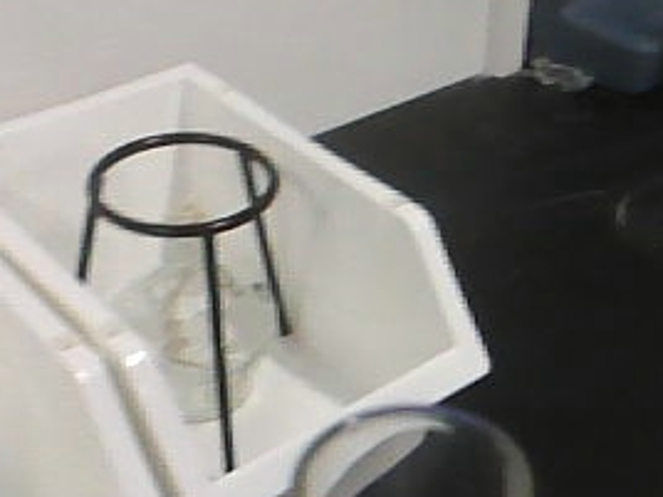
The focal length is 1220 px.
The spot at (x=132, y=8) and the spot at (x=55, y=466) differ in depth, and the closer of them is the spot at (x=55, y=466).
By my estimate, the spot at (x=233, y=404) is 0.581 meters from the camera.
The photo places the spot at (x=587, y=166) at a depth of 0.792 meters.
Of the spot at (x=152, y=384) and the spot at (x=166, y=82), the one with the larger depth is the spot at (x=166, y=82).
